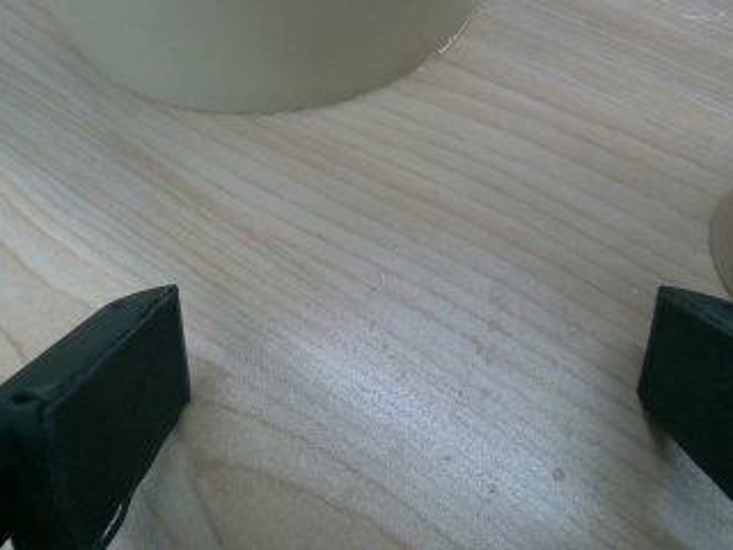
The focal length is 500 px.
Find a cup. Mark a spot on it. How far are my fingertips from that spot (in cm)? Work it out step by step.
Where the fingertips would meet: at (409, 303), depth ≈ 11.2 cm
Cup: at (223, 56), depth ≈ 11.6 cm
Ahead = object depth - fingertip depth = 11.6 - 11.2 = 0.4 cm
Right of the fingertips ≈ -4.3 cm
Down from the fingertips ≈ -5.8 cm
Distance = √(ahead² + right² + down²) = √(0.4² + (-4.3)² + (-5.8)²) = 7.2 cm
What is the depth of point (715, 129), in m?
0.130
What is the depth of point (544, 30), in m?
0.148
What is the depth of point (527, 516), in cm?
8.9
